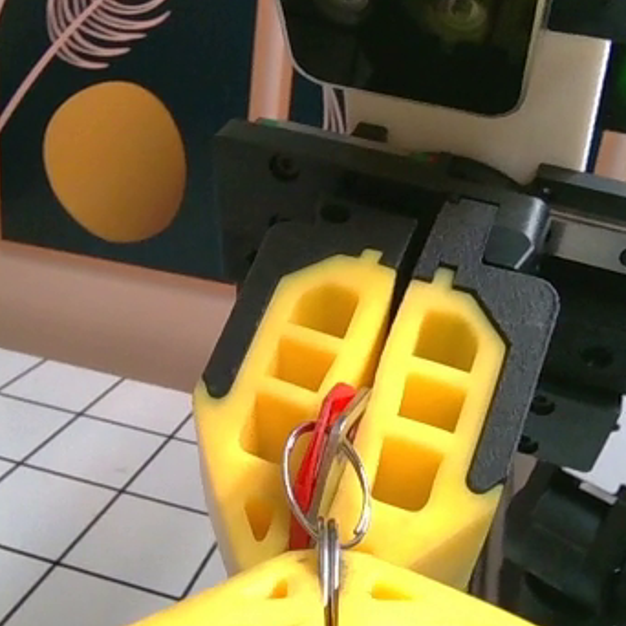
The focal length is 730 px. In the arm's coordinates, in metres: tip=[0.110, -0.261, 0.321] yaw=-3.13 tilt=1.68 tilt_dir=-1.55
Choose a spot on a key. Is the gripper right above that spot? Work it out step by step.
Key: at (319, 436)
Going straight down, the gripper lands: below the image
Gap right in the image ≈ -0.002 m
Gap up in the image ≈ 0.021 m
Image right, in the arm's axes = (cos(yaw), sin(yaw)) = (cos(-3.13), sin(-3.13)) = (-1.000, -0.012)
Image up, in the arm's axes = (-sin(yaw), cos(yaw)) = (0.012, -1.000)
Move = gap right · image right + gap up · image up = -0.002 · (-1.000, -0.012) + 0.021 · (0.012, -1.000) = (0.002, -0.021) m
New position = tip + move = (0.110, -0.261) + (0.002, -0.021) = (0.112, -0.282) m
Distance to move = √(0.002² + (-0.021)²) = 0.021 m
Lined up (within 0.02 m)? 0.021 ≥ 0.02, so no
